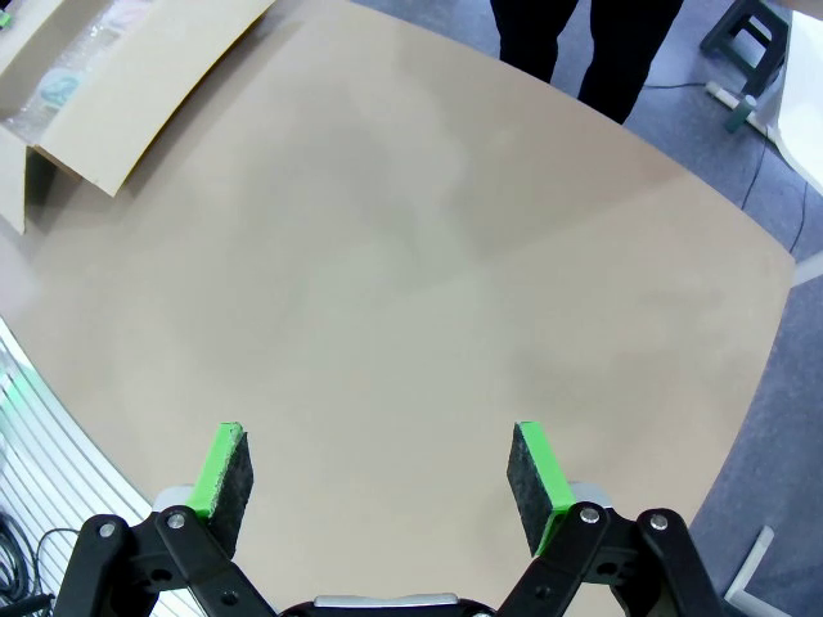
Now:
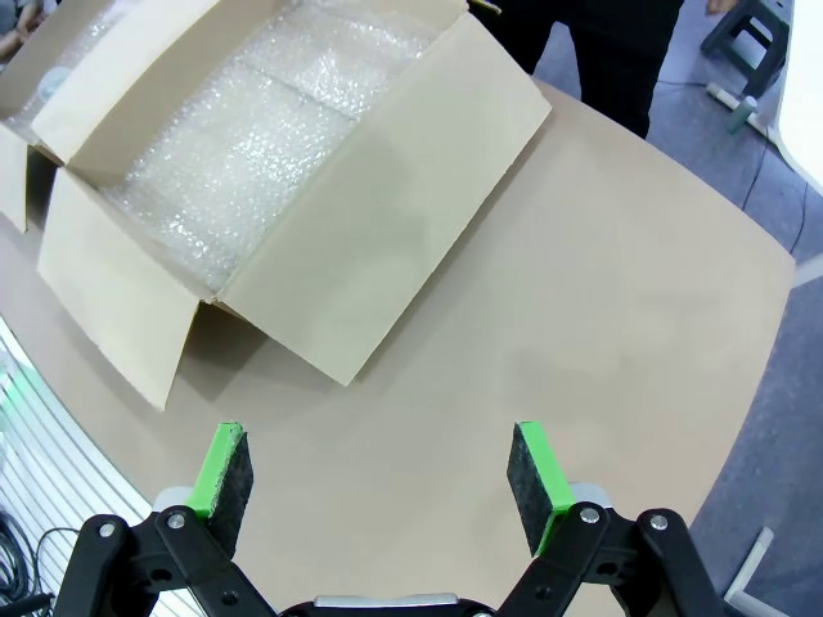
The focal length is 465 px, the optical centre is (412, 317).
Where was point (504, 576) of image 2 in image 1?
[504, 575]
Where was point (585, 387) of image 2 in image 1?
[584, 386]
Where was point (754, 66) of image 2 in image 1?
[753, 65]
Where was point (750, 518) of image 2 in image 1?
[750, 518]
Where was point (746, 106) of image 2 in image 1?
[745, 105]
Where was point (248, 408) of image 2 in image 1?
[248, 408]
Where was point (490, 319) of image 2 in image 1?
[489, 318]
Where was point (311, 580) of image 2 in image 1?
[311, 580]
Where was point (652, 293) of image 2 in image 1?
[651, 292]
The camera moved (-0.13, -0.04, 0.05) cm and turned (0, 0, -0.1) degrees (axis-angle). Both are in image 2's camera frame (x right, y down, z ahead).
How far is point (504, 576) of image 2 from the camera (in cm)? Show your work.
Same point in image 1: (504, 575)
Lens distortion: too large to triangulate
Depth by eye ≈ 36.0 cm
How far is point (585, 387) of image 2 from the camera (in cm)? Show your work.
Same point in image 1: (584, 386)
Lens distortion: too large to triangulate
Depth by eye ≈ 38.9 cm
